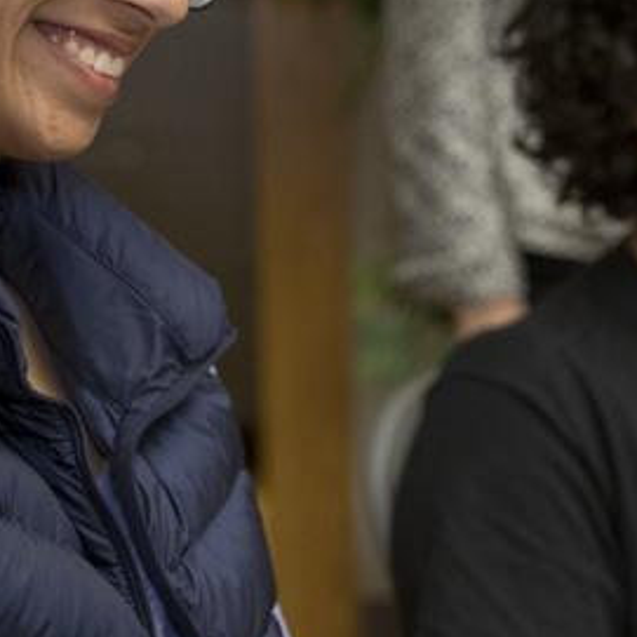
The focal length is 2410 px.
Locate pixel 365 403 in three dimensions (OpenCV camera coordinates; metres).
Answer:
(0.08, 0.15, 4.25)

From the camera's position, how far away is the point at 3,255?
55.4 inches

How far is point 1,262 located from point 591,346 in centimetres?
51

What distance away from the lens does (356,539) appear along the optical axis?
4.23m

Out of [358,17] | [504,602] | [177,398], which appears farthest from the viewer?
[358,17]

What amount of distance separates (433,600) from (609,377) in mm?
214

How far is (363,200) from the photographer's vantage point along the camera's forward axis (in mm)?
4185

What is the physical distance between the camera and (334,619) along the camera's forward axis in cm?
425

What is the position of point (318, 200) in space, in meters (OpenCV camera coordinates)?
(0.00, -0.20, 4.18)

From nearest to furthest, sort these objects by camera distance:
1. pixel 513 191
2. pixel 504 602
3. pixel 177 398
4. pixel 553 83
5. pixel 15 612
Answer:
1. pixel 15 612
2. pixel 177 398
3. pixel 504 602
4. pixel 553 83
5. pixel 513 191

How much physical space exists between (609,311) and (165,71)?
14.2 ft

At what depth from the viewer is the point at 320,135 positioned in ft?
13.6

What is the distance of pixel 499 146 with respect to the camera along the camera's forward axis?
2.95 m

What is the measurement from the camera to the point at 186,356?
1.38 meters

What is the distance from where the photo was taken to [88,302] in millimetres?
1361

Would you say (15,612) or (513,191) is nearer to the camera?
(15,612)

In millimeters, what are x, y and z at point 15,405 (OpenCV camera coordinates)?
(-151, 43, 1202)

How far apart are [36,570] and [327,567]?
10.2ft

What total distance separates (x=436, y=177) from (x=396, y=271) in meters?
0.19

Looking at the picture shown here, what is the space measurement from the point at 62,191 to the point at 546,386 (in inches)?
17.1

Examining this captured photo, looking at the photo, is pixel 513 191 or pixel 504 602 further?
pixel 513 191

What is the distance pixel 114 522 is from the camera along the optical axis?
123 centimetres

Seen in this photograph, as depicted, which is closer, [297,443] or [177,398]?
[177,398]
